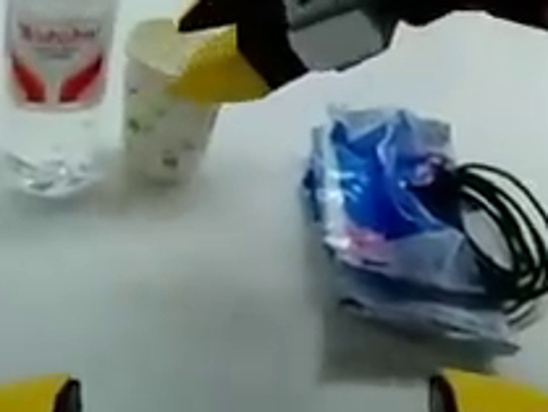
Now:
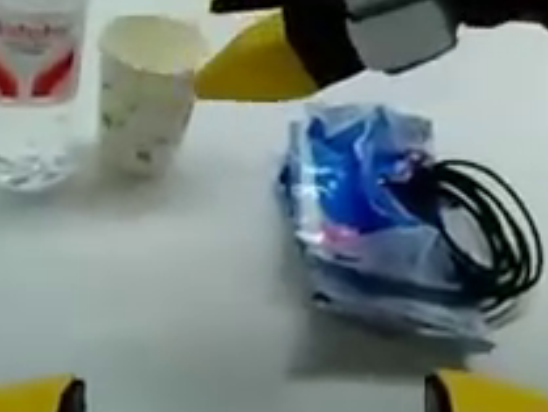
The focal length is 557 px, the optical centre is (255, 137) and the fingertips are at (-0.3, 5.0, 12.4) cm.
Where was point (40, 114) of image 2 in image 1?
[67, 119]
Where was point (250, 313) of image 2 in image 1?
[273, 318]
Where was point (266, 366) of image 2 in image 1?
[286, 370]
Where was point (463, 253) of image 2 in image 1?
[486, 256]
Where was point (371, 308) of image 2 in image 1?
[400, 312]
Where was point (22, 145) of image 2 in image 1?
[47, 150]
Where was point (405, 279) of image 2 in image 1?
[431, 283]
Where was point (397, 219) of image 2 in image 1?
[423, 223]
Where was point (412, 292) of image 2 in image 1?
[439, 296]
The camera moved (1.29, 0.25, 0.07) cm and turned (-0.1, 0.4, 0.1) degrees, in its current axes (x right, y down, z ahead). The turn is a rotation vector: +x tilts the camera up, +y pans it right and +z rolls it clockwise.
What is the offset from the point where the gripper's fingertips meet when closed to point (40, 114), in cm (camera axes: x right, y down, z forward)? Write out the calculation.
In image 1: (67, 119)
Lens distortion: too large to triangulate
Depth ≈ 26.9 cm
Right of the camera ≈ -10.9 cm
Down from the camera ≈ -1.2 cm
From the fingertips = (right, down, depth) - fingertips = (-10.9, -1.2, 26.9) - (-0.3, 5.0, 12.4) = (-10.6, -6.2, 14.5) cm
If I closed now, would that point be between the fingertips? no
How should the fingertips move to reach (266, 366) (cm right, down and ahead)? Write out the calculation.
In image 1: (286, 370)
Lens distortion: too large to triangulate
Depth ≈ 24.8 cm
Right of the camera ≈ 0.5 cm
Down from the camera ≈ 10.8 cm
From the fingertips = (right, down, depth) - fingertips = (0.5, 10.8, 24.8) - (-0.3, 5.0, 12.4) = (0.8, 5.8, 12.4) cm
If I closed now, would that point be between the fingertips? no
